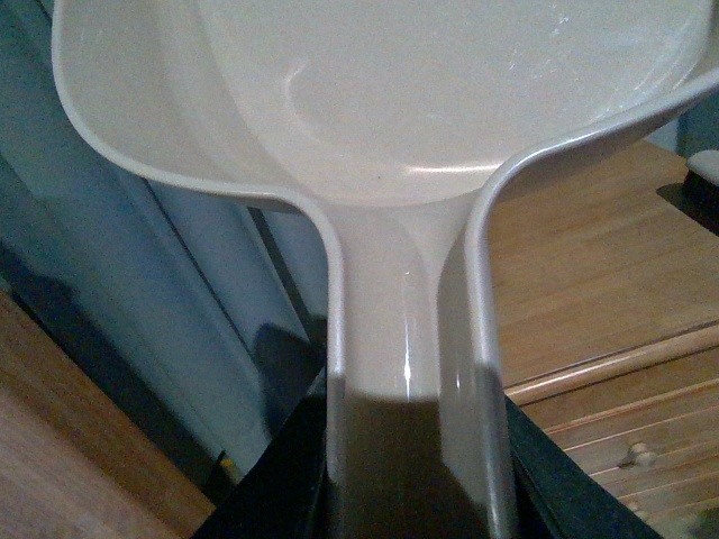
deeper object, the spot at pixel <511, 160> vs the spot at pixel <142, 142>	the spot at pixel <142, 142>
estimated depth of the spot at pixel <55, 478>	34 cm
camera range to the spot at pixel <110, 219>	65 cm
